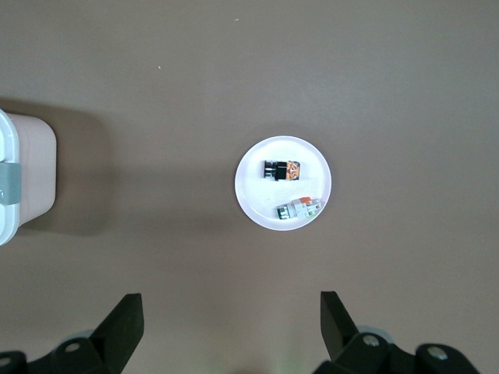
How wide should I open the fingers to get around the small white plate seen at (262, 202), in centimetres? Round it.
19 centimetres.
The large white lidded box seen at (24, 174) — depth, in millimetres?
496 millimetres.
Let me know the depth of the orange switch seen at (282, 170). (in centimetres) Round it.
56 centimetres.
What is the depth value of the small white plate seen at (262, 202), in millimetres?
602 millimetres.
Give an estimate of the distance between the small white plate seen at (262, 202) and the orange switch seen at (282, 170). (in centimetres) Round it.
8 centimetres.
